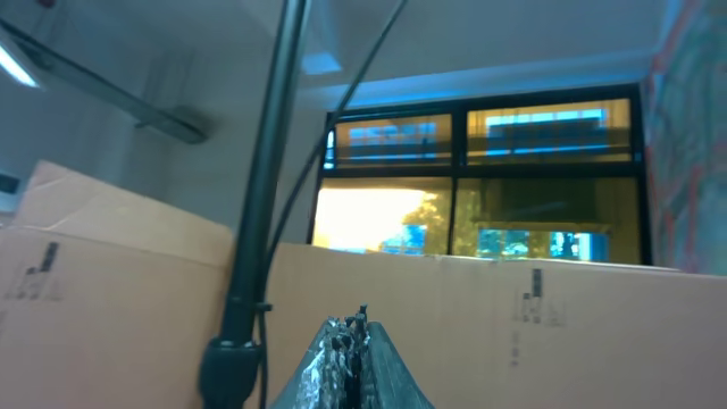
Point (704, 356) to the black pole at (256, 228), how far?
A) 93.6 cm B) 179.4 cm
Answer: A
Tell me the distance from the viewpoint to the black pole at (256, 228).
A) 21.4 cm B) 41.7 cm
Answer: A
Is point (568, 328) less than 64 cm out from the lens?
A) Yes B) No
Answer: B
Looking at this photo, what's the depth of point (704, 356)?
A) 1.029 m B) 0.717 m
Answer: B
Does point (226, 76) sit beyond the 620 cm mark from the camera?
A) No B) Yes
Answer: A
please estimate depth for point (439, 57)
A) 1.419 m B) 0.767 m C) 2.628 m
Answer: C
